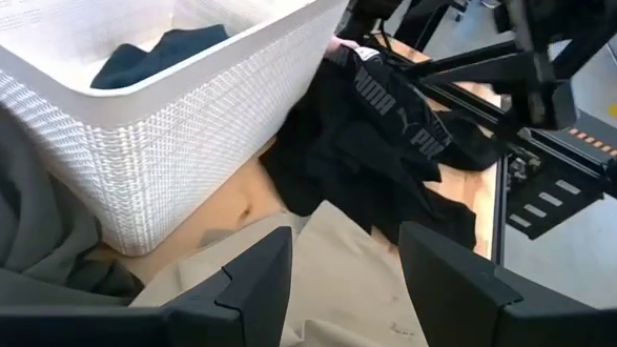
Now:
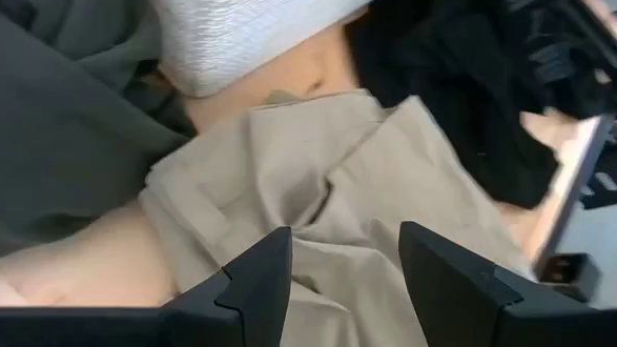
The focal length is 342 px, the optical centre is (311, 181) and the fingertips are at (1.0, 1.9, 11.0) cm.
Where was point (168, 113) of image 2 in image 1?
[111, 281]
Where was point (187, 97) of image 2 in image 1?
[131, 258]
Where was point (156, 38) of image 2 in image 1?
[92, 228]
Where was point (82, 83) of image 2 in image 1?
[29, 288]
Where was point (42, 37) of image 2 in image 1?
out of view
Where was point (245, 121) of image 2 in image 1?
[177, 270]
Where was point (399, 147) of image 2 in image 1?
[320, 247]
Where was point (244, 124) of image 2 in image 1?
[176, 273]
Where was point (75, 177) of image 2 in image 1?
out of view
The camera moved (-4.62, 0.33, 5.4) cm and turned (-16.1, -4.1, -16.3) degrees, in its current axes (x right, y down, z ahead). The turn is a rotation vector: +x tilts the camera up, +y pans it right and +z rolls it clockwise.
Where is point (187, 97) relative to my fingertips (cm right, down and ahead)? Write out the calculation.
Same point in image 1: (131, 258)
Lens distortion: small, but there's too little parallax to triangulate reliably
Estimated depth ≈ 29.8 cm
Right of the camera = (x - centre x) * depth / focal length = (187 - 311) * 29.8 / 342 = -10.8 cm
Down from the camera = (y - centre y) * depth / focal length = (97 - 181) * 29.8 / 342 = -7.3 cm
Offset = (right, down, depth) - fingertips = (-10.8, -7.3, 29.8) - (1.0, 1.9, 11.0) = (-11.8, -9.2, 18.8) cm
Between the fingers? no
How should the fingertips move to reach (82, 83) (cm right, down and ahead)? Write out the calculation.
Same point in image 1: (29, 288)
Lens distortion: small
Without the rotation = (29, 288) rotated by (16.1, 4.1, 16.3) degrees = (67, 114)
Parallax in y = 114 - 83 = 31 px
Pixels from centre = 114 - 181 = -67 px
Depth = (focal length * move down - pixels from centre * move ahead) / parallax = (342 * 0.33 - (-67) * 5.4) / 31 = (112.86 - (-361.8)) / 31 = 474.66 / 31 = 15.3 cm
Right of the camera ≈ -10.4 cm
Down from the camera ≈ -4.4 cm
Offset = (right, down, depth) - fingertips = (-10.4, -4.4, 15.3) - (1.0, 1.9, 11.0) = (-11.4, -6.3, 4.3) cm
Between the fingers? no
